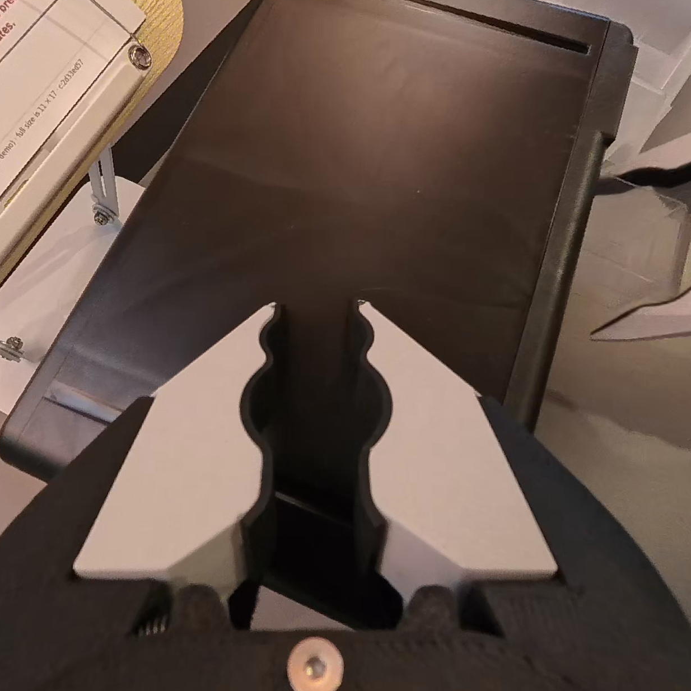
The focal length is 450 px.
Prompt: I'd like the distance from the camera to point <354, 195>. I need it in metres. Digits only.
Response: 0.171

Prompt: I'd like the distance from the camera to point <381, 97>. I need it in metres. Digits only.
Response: 0.187

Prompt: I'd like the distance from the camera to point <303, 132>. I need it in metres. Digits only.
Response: 0.180

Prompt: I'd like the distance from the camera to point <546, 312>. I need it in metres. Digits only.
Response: 0.159

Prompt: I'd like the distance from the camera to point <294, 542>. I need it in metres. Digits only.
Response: 0.131

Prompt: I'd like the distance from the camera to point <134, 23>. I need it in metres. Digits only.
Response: 0.247

